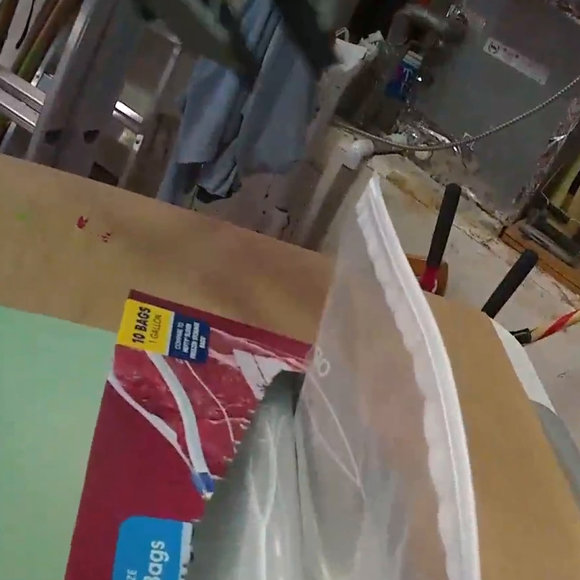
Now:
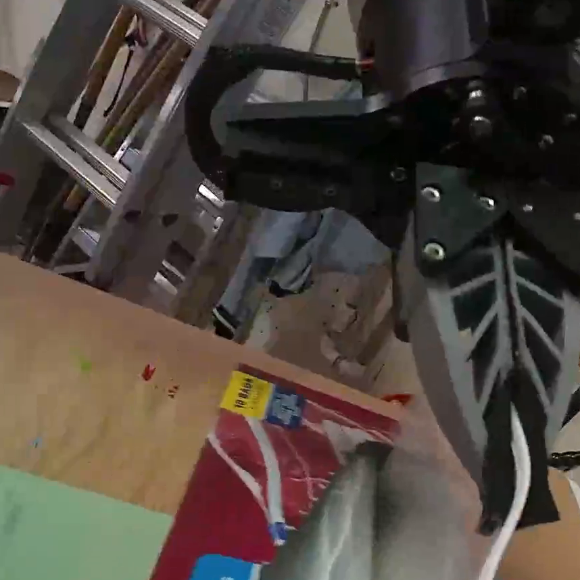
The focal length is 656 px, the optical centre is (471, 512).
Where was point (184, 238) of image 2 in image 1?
[107, 159]
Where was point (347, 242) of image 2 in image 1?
[270, 140]
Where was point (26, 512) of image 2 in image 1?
out of view
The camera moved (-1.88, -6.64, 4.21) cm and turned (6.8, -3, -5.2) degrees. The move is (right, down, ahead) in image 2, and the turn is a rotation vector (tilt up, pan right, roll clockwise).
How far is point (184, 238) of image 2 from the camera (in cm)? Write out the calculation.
Same point in image 1: (107, 159)
Lens distortion: too large to triangulate
Estimated depth ≈ 121.8 cm
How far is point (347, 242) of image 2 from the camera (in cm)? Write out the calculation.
Same point in image 1: (270, 140)
Lens distortion: too large to triangulate
Estimated depth ≈ 115.1 cm
